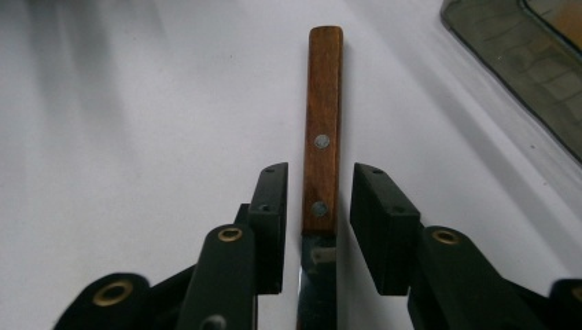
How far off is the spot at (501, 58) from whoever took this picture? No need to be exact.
Somewhere near 122 mm.

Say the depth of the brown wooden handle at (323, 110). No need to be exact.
Close to 110 mm.

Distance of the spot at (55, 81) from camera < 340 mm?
Yes

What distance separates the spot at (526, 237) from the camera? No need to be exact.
That's 106 mm.

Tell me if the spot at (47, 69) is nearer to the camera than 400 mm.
Yes

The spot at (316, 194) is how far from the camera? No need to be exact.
The spot at (316, 194) sits about 95 mm away.

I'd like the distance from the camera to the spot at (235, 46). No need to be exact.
Looks like 162 mm.

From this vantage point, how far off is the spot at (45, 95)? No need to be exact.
Roughly 168 mm from the viewpoint.

